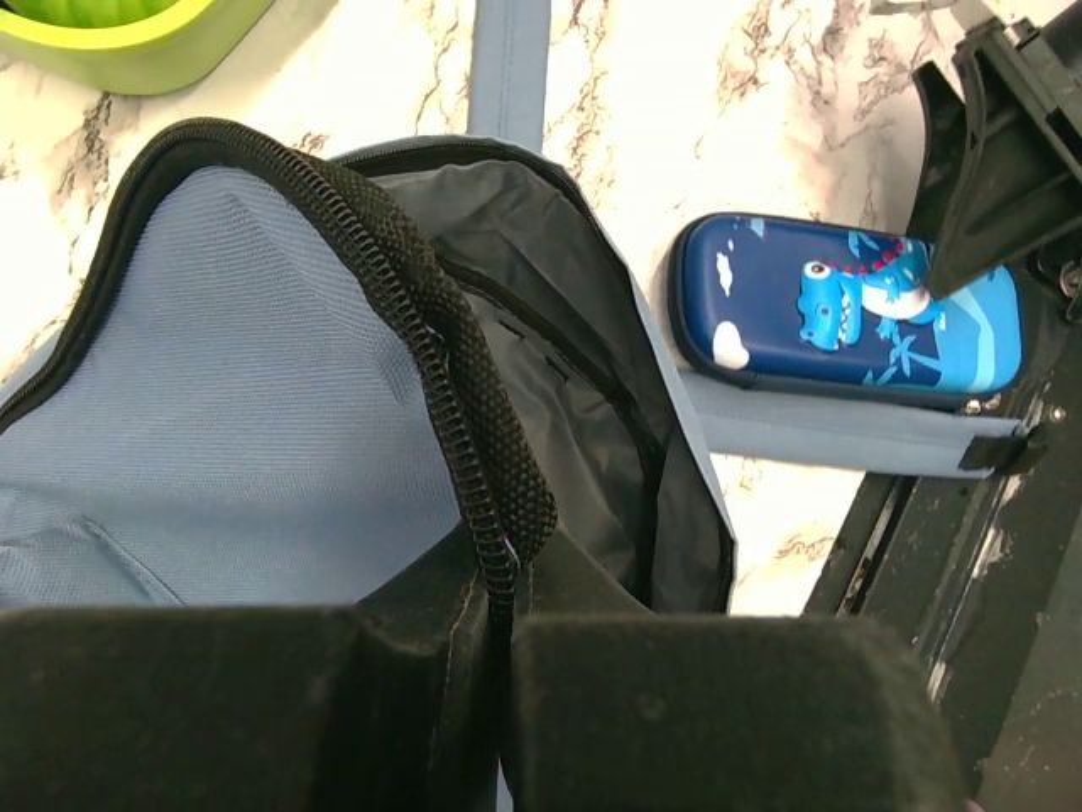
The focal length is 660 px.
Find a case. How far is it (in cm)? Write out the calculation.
Position in the image: (790, 305)
Edge pixels: (837, 394), (855, 231)
Span in the image = √((855 − 837)² + (394 − 231)²) = 164 px
Physical span ≈ 9.5 cm
Depth = focal length × physical span ÷ span in the image = 660 × 9.5 ÷ 164 = 38.2 cm
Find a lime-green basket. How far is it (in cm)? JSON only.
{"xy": [156, 54], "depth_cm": 28.5}
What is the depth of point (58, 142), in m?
0.324
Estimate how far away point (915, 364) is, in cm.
37.2
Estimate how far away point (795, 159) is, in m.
0.427
